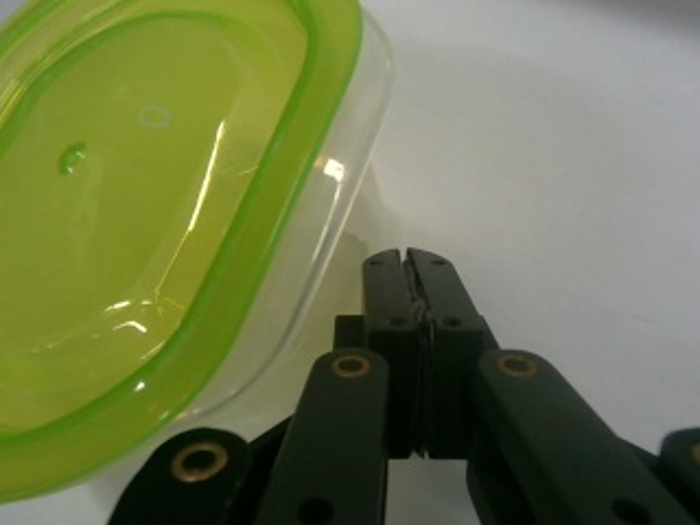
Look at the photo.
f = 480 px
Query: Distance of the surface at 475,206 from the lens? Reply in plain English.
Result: The depth is 121 mm.
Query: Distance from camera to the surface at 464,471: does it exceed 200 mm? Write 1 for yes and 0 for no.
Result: 0
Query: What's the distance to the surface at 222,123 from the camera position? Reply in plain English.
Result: Approximately 165 mm.
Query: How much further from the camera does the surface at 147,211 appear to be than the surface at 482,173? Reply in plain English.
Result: 38 mm, approximately.
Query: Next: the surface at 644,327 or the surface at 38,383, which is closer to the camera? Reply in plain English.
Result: The surface at 644,327 is nearer the lens.
